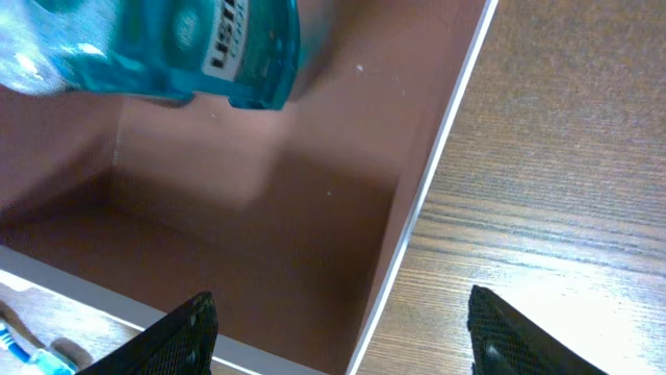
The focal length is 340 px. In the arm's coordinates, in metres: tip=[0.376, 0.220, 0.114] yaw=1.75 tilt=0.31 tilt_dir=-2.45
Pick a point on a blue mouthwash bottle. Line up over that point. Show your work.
Blue mouthwash bottle: at (153, 48)
Spot straight below the gripper: (360, 211)
Error right in the image ≈ -0.048 m
Error up in the image ≈ 0.072 m
Image right, in the arm's axes = (cos(yaw), sin(yaw)) = (cos(1.75), sin(1.75)) = (-0.178, 0.984)
Image up, in the arm's axes = (-sin(yaw), cos(yaw)) = (-0.984, -0.178)
Move = error right · image right + error up · image up = -0.048 · (-0.178, 0.984) + 0.072 · (-0.984, -0.178) = (-0.062, -0.060) m
Goal = tip + move = (0.376, 0.220) + (-0.062, -0.060) = (0.314, 0.160) m
Length of the move = √((-0.062)² + (-0.060)²) = 0.086 m
Lined up already (within 0.02 m)? 0.086 ≥ 0.02, so no
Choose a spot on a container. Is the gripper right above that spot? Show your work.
Container: at (168, 202)
Spot straight below the gripper: (360, 211)
Error right in the image ≈ -0.133 m
Error up in the image ≈ 0.001 m
Image right, in the arm's axes = (cos(yaw), sin(yaw)) = (cos(1.75), sin(1.75)) = (-0.178, 0.984)
Image up, in the arm's axes = (-sin(yaw), cos(yaw)) = (-0.984, -0.178)
Move = error right · image right + error up · image up = -0.133 · (-0.178, 0.984) + 0.001 · (-0.984, -0.178) = (0.023, -0.131) m
Goal = tip + move = (0.376, 0.220) + (0.023, -0.131) = (0.399, 0.089) m
Length of the move = √(0.023² + (-0.131)²) = 0.133 m
Lined up (within 0.02 m)? 0.133 ≥ 0.02, so no
